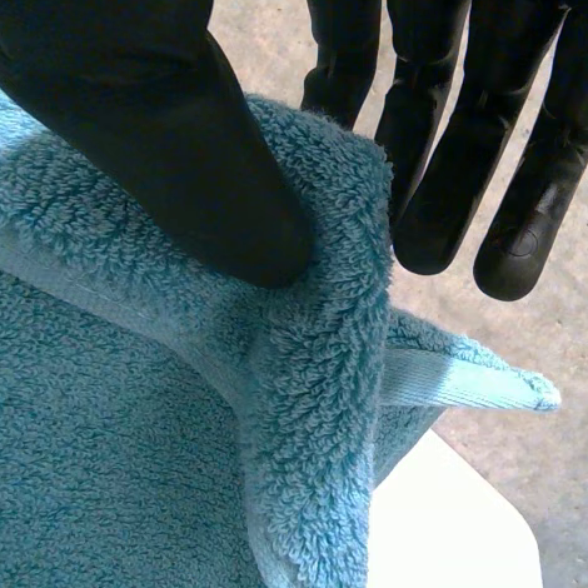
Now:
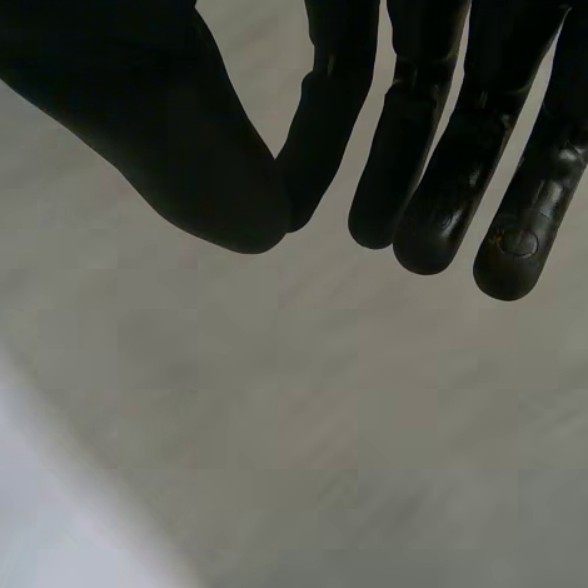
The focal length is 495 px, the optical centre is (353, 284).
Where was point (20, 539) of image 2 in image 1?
[395, 479]
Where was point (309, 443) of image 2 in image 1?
out of view
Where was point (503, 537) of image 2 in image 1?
out of view
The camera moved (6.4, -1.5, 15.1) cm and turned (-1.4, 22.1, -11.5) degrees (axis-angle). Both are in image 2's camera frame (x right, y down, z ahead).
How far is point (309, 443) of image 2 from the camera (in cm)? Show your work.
Same point in image 1: out of view, so can't triangulate
Depth by eye: about 60.0 cm
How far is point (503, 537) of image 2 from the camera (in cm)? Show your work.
Same point in image 1: out of view, so can't triangulate
Depth by eye: about 63.5 cm
